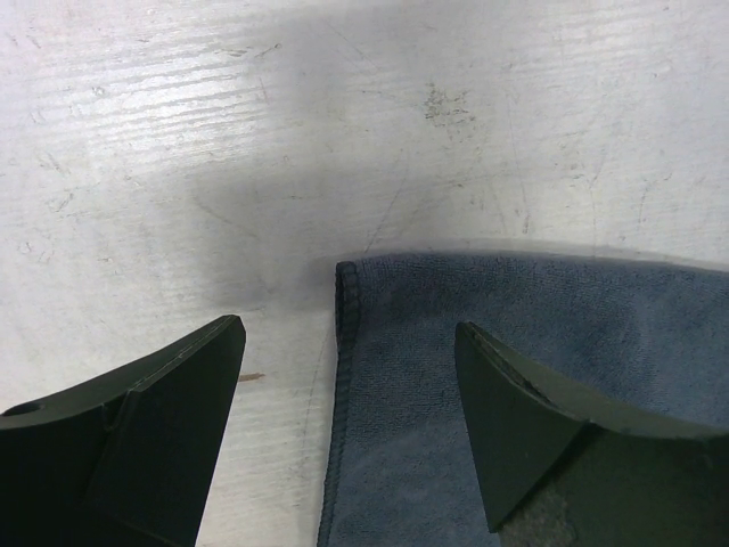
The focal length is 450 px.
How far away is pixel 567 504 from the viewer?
68 mm

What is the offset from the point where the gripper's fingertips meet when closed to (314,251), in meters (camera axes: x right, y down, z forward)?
(-0.013, -0.027, 0.020)

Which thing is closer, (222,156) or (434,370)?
(222,156)

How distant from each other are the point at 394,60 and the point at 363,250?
2.63 inches

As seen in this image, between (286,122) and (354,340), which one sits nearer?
(286,122)

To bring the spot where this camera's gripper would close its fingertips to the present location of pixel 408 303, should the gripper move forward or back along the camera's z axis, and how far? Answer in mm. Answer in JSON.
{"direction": "forward", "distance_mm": 26}

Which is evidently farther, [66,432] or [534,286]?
[534,286]

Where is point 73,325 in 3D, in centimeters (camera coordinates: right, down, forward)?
(-11.0, 1.8, 16.8)

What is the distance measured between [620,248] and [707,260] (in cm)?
4.5

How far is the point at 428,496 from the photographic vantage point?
216 millimetres

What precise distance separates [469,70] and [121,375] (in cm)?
14.0

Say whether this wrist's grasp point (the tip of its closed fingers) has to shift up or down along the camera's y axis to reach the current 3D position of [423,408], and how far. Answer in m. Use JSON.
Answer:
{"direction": "down", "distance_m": 0.040}

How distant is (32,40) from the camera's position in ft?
0.437

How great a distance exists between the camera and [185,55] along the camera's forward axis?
5.50 inches

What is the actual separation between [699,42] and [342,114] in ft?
0.430

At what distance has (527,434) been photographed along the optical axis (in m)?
0.084

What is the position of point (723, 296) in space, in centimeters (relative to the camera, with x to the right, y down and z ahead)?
(16.2, 0.8, 19.9)

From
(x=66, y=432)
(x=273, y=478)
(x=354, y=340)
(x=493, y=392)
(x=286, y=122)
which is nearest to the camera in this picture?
(x=66, y=432)

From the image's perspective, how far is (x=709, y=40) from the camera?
159 millimetres

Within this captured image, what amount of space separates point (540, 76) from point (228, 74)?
107 mm

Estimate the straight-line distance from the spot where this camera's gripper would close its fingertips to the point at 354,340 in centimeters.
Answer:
3.0

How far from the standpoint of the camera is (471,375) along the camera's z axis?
0.420 feet

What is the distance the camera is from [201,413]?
0.376 feet

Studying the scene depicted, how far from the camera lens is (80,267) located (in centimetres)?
16.0

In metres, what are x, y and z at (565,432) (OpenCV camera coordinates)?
(0.031, 0.024, 0.069)

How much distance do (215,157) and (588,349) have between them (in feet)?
0.569

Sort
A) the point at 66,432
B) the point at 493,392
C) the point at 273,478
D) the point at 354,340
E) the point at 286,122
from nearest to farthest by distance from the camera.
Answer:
the point at 66,432
the point at 493,392
the point at 286,122
the point at 354,340
the point at 273,478
